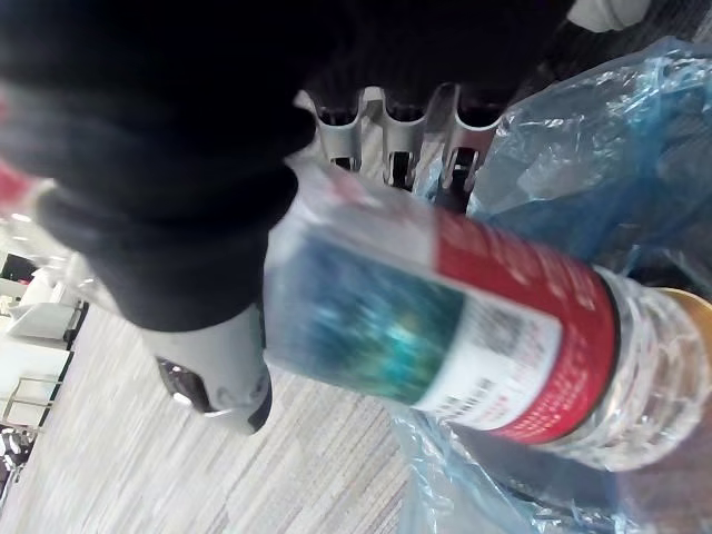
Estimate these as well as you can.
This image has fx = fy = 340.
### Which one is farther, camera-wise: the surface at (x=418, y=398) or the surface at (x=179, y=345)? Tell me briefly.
the surface at (x=418, y=398)

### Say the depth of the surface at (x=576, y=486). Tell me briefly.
16.0 centimeters from the camera.

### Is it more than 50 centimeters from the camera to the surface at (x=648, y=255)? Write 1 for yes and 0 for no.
0

